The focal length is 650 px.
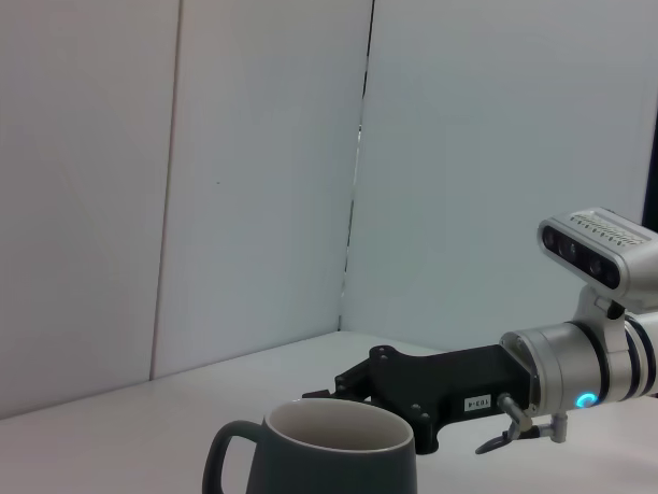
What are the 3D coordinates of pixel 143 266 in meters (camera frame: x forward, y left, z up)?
(0.641, 0.181, -0.019)

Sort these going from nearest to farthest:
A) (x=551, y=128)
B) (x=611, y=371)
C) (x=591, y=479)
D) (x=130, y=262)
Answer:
(x=611, y=371) < (x=591, y=479) < (x=130, y=262) < (x=551, y=128)

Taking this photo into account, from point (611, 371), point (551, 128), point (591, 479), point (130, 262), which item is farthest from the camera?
point (551, 128)

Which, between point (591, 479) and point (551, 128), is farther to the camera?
point (551, 128)

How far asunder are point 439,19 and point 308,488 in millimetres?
786

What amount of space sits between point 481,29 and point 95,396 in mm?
676

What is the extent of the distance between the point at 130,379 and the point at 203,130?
0.26 meters

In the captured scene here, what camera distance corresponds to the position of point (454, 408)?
0.44m

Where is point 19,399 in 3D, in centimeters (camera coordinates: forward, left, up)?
(55.2, 25.8, -12.8)

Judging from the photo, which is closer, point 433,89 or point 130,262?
point 130,262

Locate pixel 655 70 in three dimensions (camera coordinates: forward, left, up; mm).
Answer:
(808, -397, 215)

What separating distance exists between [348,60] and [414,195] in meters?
0.21

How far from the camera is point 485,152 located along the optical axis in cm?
90.3

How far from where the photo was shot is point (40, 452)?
48.6cm

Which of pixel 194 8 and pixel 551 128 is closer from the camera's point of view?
pixel 194 8

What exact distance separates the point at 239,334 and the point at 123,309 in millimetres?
195

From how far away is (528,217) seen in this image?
0.88 metres

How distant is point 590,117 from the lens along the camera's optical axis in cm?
83.7

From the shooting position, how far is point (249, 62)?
73.6 centimetres

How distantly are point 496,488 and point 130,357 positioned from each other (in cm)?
36.2

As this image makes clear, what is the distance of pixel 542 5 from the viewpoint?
0.86 meters

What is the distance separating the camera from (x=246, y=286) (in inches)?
31.21

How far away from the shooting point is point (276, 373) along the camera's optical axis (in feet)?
2.45
